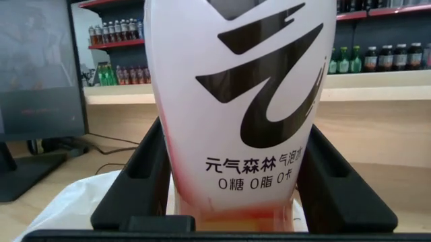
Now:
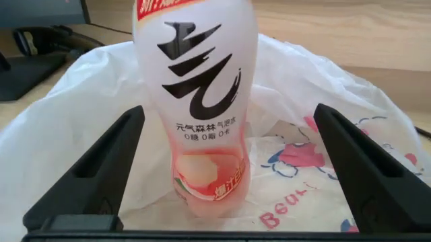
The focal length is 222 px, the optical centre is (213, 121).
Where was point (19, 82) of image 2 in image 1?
[20, 182]
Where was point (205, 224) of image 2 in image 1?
out of view
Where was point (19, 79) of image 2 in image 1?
[20, 180]
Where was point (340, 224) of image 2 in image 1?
out of view
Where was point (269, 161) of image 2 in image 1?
out of view
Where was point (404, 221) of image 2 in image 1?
on the gripper
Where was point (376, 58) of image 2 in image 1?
hidden
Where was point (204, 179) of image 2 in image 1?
out of view
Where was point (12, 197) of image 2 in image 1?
out of view
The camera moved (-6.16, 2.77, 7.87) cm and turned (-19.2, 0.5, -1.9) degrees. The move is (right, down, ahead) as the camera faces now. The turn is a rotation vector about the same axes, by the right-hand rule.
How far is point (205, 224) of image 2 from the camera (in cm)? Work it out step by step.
In image 1: out of view, so can't triangulate
Estimated depth ≈ 18.7 cm
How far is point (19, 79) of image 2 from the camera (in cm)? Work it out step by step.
In image 1: (20, 180)
Lens distortion: small
Corrected for the turn = (20, 180) rotated by (19.2, -0.5, 1.9) degrees = (21, 98)
Shift in y = 98 - 79 = 19 px
Pixels from centre = 98 - 121 = -23 px
Depth = (focal length * move down - pixels from centre * move ahead) / shift = (222 * 2.77 - (-23) * 7.87) / 19 = (614.94 - (-181.01)) / 19 = 795.95 / 19 = 41.9 cm
